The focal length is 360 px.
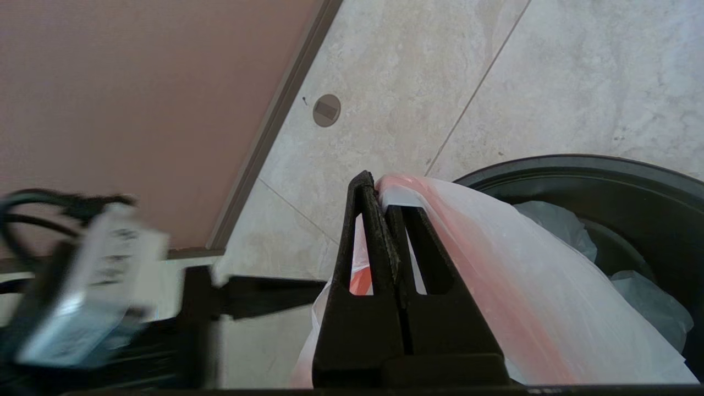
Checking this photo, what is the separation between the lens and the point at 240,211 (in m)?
0.730

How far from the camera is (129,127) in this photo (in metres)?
0.499

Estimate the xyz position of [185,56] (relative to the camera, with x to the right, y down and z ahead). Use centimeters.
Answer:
(-23.4, -19.9, 49.5)

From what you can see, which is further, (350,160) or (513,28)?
(350,160)

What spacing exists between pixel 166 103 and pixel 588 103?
56.3cm

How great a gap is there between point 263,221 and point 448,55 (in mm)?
440

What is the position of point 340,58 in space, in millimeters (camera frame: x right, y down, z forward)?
(-20, -243, 615)

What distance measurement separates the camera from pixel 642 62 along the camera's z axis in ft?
1.280

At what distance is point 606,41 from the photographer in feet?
1.340

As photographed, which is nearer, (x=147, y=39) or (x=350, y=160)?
(x=147, y=39)

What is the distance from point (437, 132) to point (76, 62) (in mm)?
464

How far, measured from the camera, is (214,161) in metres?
0.639

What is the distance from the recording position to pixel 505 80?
1.542 feet

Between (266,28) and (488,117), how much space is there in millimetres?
365

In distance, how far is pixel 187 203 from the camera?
2.127ft

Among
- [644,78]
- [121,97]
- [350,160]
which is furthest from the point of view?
[350,160]

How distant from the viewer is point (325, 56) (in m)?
0.632

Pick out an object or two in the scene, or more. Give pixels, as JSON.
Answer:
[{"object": "black bin", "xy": [577, 170]}]
